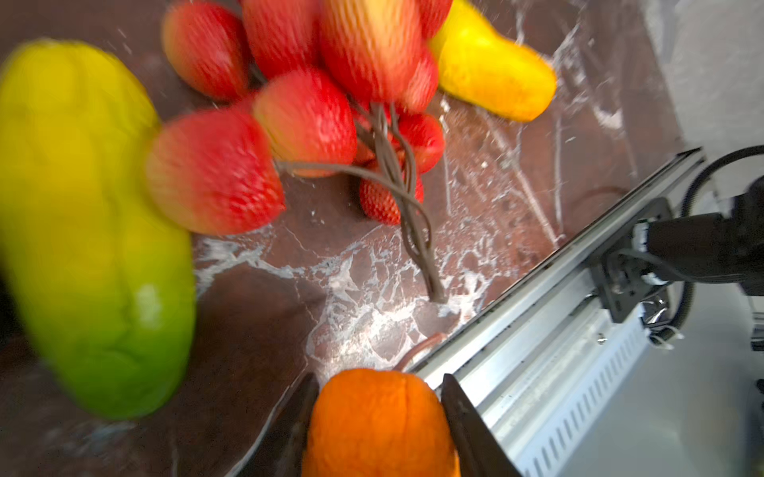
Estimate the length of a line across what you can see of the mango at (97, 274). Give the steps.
Physical size ≈ 11.3 cm
Edges: (97, 49), (97, 413)
Size in pixels = 413 − 49 = 364 px
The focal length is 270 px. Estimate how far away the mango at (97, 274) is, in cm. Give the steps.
Depth = focal length × physical size / size in pixels = 270 × 11.3 / 364 = 8.4 cm
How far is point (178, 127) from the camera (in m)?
0.077
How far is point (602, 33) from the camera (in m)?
0.352
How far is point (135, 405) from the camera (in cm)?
9.1
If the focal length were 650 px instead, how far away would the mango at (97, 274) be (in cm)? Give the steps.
Depth = focal length × physical size / size in pixels = 650 × 11.3 / 364 = 20.2 cm
